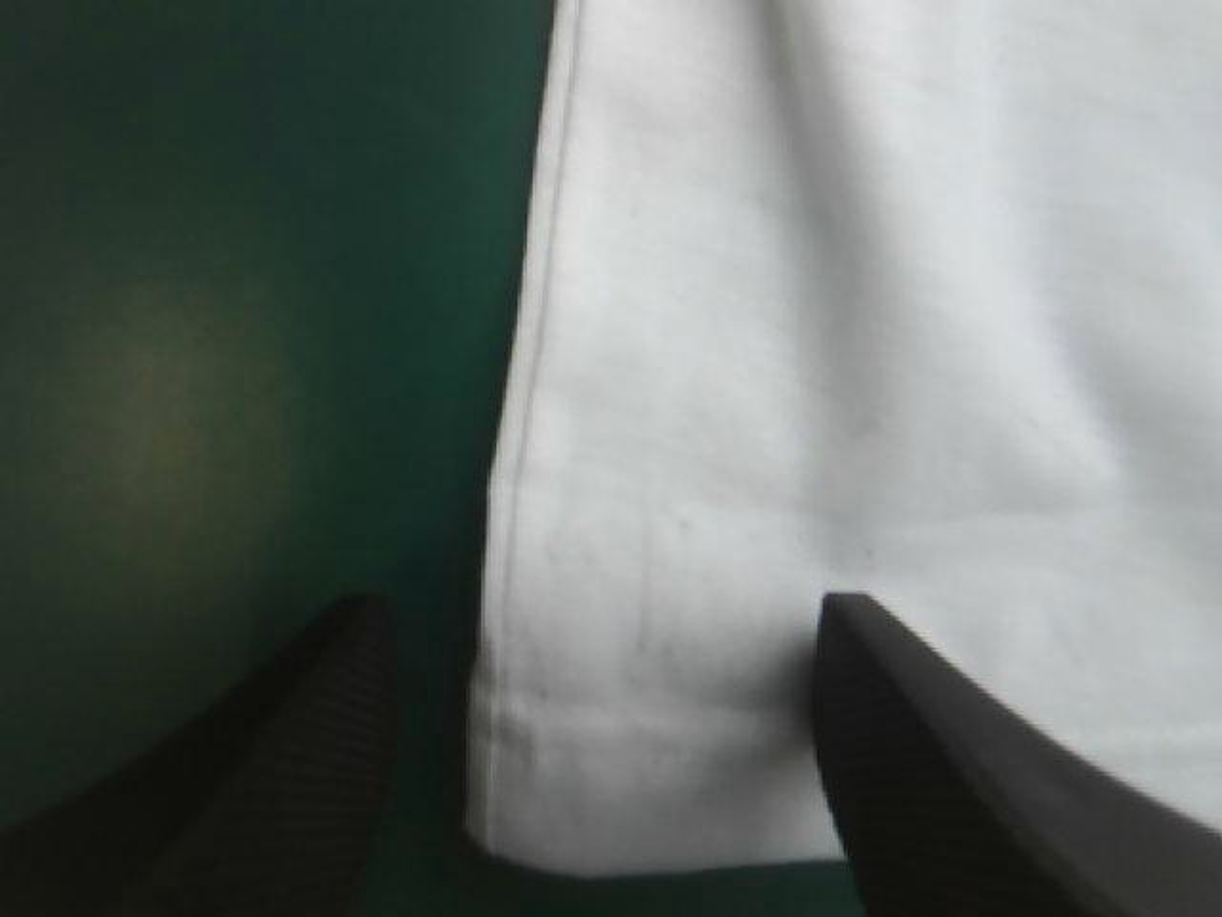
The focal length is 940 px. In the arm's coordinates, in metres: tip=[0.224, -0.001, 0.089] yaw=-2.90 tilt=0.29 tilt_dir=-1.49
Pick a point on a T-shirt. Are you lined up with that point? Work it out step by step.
T-shirt: pixel (802, 383)
Going straight down, the gripper lands at: (613, 644)
Error right in the picture ≈ 0.028 m
Error up in the picture ≈ 0.034 m
Picture right, in the arm's axes = (cos(yaw), sin(yaw)) = (cos(-2.90), sin(-2.90)) = (-0.971, -0.239)
Picture up, in the arm's axes = (-sin(yaw), cos(yaw)) = (0.239, -0.971)
Move = error right × picture right + error up × picture up = 0.028 × (-0.971, -0.239) + 0.034 × (0.239, -0.971) = (-0.019, -0.040) m
New position = tip + move = (0.224, -0.001) + (-0.019, -0.040) = (0.205, -0.041) m
Length of the move = √((-0.019)² + (-0.040)²) = 0.044 m
Lined up (within 0.02 m)? 0.044 ≥ 0.02, so no
